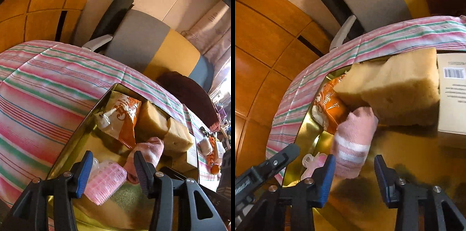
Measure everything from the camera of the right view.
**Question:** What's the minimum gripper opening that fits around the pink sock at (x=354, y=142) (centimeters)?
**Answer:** 4.6

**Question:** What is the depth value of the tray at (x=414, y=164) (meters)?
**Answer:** 0.130

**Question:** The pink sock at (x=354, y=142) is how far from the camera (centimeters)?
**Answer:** 13.8

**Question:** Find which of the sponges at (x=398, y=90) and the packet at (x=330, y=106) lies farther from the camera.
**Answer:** packet

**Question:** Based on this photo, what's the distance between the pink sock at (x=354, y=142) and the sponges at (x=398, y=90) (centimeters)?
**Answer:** 7.3

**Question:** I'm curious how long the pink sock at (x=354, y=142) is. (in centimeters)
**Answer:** 9.1

